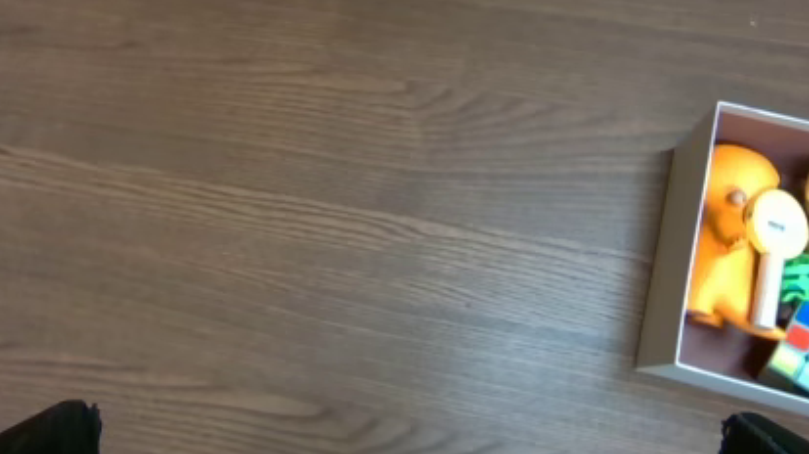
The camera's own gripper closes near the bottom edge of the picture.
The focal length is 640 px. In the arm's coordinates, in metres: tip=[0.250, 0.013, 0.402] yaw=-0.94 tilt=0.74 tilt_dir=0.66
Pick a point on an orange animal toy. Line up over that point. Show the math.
Orange animal toy: at (743, 171)
Where the gripper would land: (422, 405)
Gap right in the picture ~ 0.236 m
Gap up in the picture ~ 0.168 m
Picture right, in the arm's axes = (cos(yaw), sin(yaw)) = (cos(-0.94), sin(-0.94)) = (0.590, -0.808)
Picture up, in the arm's axes = (-sin(yaw), cos(yaw)) = (0.808, 0.590)
Move = gap right * picture right + gap up * picture up = 0.236 * (0.590, -0.808) + 0.168 * (0.808, 0.590) = (0.275, -0.092) m
Goal = tip + move = (0.250, 0.013) + (0.275, -0.092) = (0.525, -0.079) m
Distance to move = sqrt(0.275**2 + (-0.092)**2) = 0.290 m
Lined up already (within 0.02 m)? 0.290 >= 0.02, so no
